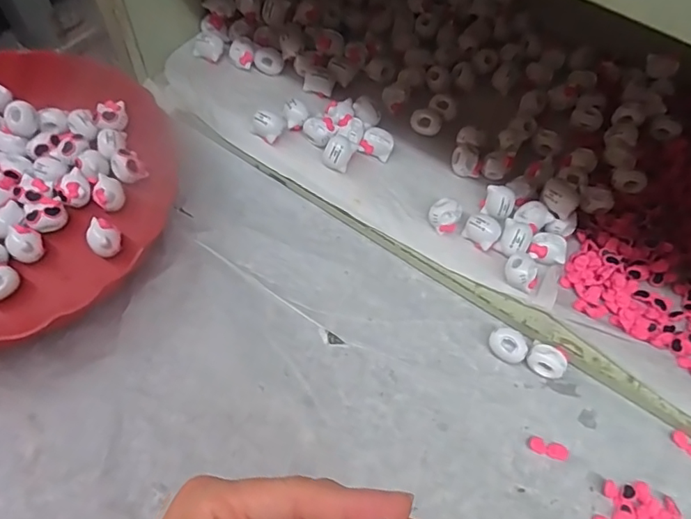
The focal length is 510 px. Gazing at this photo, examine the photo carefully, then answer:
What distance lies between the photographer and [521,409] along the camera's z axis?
338mm

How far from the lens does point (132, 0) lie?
0.394 meters

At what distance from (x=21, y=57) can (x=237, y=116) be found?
175 mm

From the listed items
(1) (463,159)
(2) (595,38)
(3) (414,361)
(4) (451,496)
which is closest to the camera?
(4) (451,496)

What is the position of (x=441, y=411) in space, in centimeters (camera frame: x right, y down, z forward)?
(6.3, 9.9, 33.4)

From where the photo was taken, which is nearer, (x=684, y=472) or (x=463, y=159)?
(x=684, y=472)

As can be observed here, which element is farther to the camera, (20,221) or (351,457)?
(20,221)

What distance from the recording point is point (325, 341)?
0.356 metres

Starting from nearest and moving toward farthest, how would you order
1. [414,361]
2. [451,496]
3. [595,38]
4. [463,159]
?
[451,496]
[414,361]
[463,159]
[595,38]

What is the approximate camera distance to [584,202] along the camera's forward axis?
1.258 feet

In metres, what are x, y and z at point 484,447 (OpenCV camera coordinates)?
(0.088, 0.119, 0.327)

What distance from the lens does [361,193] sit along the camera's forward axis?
401mm

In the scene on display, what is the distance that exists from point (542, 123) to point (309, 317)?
0.279 metres

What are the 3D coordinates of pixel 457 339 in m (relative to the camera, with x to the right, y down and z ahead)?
(0.080, 0.057, 0.364)

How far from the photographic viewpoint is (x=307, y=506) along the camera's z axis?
0.190 m

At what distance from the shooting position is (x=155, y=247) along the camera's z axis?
372 millimetres

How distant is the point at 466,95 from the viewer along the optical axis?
459 millimetres

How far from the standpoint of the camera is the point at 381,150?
411mm

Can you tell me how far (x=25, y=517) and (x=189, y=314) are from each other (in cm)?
14.5

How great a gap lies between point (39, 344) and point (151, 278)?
0.081 metres

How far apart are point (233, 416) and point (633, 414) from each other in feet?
0.864

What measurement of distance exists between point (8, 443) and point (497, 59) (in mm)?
479
